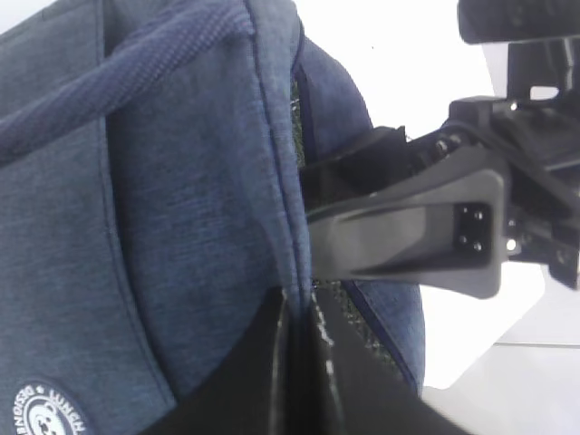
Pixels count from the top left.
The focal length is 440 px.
### need distance the spot at pixel 246,313 to the spot at pixel 326,386
Use inches. Leave out the unit.
2.0

### Next, the distance between the spot at pixel 457,325 and the spot at pixel 265,376. Use inches. Leave out the unit.
22.9

### What depth does the camera see the spot at pixel 457,325 at? Use inches. Leave out the unit.
23.5

### Of the spot at pixel 417,102 and the spot at pixel 372,393, which lies nearer to the camera?
spot at pixel 372,393

